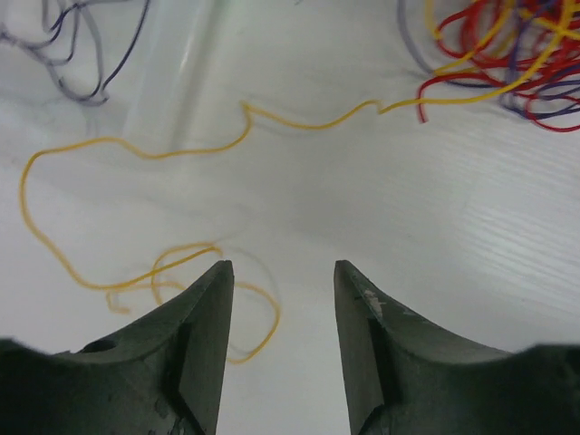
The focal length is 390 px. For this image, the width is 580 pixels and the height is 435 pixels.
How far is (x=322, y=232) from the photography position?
0.255 m

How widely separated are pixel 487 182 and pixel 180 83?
7.31 inches

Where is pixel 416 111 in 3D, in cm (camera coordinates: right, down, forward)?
(7.2, -6.1, 22.4)

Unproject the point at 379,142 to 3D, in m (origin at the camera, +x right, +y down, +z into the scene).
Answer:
(0.053, -0.044, 0.234)

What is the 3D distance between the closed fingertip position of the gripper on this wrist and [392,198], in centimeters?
11.4

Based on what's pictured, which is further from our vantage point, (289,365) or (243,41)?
(289,365)

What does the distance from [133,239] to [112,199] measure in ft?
0.112

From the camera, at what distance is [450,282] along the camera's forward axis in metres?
0.239

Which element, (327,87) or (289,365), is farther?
(289,365)

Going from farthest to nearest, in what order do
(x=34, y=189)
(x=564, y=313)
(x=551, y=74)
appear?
1. (x=34, y=189)
2. (x=564, y=313)
3. (x=551, y=74)

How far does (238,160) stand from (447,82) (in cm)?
13.4

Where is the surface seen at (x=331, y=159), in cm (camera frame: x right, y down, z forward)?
(2.6, -3.6, 24.4)

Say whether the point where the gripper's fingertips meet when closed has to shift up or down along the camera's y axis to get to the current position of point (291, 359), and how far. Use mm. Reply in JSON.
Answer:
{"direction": "down", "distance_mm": 83}

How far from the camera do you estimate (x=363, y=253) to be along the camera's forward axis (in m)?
0.250

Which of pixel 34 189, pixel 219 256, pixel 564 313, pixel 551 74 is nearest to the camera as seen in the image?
pixel 551 74

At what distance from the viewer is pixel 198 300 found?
100mm

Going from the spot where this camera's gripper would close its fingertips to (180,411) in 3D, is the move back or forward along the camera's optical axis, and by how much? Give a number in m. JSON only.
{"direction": "back", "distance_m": 0.073}

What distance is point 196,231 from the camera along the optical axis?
0.282 meters

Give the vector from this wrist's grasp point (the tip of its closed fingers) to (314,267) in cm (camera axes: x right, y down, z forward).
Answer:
(1.9, 1.5, 11.3)

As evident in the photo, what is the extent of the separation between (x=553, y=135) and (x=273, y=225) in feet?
0.554

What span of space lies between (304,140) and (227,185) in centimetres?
6.2

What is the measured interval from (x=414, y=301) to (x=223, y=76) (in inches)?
7.43

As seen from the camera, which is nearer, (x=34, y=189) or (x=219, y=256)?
(x=219, y=256)

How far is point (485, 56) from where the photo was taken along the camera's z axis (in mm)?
207

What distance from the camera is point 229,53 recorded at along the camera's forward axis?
248mm

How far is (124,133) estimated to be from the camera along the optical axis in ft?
0.917

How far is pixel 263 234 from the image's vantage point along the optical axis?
0.877 ft
